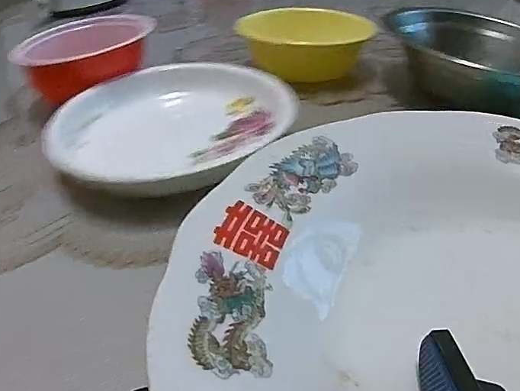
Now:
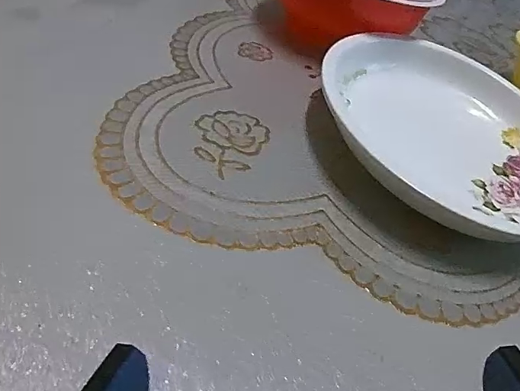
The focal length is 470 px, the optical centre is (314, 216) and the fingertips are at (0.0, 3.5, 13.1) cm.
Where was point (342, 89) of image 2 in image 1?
[74, 137]
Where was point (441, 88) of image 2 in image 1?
[167, 98]
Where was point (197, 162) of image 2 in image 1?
out of view
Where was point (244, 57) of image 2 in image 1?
[17, 148]
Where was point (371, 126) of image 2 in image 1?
[98, 154]
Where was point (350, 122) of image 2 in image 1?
[74, 160]
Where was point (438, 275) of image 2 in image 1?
[155, 233]
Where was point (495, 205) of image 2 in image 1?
[209, 163]
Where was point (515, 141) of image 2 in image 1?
[241, 107]
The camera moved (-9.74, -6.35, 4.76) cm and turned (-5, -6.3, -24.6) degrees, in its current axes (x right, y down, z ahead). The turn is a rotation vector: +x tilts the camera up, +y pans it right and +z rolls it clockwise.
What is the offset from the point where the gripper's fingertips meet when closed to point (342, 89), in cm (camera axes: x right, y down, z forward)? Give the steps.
In image 1: (74, 137)
Lens distortion: too large to triangulate
Depth by eye ≈ 22.8 cm
Right of the camera = (x - centre x) · depth / focal length = (342 - 314) · 22.8 / 470 = 1.4 cm
Down from the camera = (y - centre y) · depth / focal length = (89 - 216) · 22.8 / 470 = -6.2 cm
Offset = (right, down, depth) - fingertips = (1.4, -6.2, 22.8) - (0.0, 3.5, 13.1) = (1.4, -9.7, 9.7) cm
Would closing now pinch that exact spot? no
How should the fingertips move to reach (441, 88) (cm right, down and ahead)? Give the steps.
In image 1: (167, 98)
Lens distortion: too large to triangulate
Depth by eye ≈ 27.3 cm
Right of the camera ≈ 7.7 cm
Down from the camera ≈ -7.8 cm
Offset = (right, down, depth) - fingertips = (7.7, -7.8, 27.3) - (0.0, 3.5, 13.1) = (7.7, -11.3, 14.2) cm
Would closing now pinch that exact spot? no
